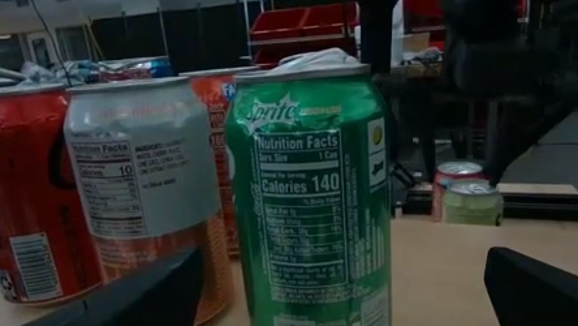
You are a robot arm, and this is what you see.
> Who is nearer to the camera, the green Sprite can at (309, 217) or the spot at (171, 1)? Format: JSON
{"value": "green Sprite can at (309, 217)"}
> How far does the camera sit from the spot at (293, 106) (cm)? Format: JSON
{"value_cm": 14.1}
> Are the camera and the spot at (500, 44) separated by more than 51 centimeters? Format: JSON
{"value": false}
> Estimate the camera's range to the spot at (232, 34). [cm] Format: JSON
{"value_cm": 451.7}
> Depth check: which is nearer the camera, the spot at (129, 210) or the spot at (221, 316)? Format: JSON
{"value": "spot at (129, 210)"}
